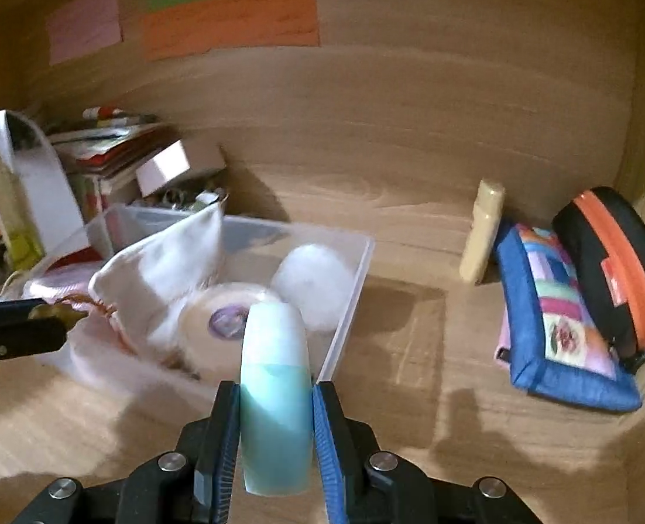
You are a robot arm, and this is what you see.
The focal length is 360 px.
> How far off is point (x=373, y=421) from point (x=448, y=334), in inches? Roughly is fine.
roughly 4in
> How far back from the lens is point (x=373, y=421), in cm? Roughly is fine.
roughly 22cm
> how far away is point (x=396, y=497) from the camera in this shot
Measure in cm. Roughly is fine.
roughly 6cm
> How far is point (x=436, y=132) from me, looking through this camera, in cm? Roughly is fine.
roughly 32cm
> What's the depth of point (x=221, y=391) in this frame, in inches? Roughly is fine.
roughly 4in
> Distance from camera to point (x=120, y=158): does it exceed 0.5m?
no
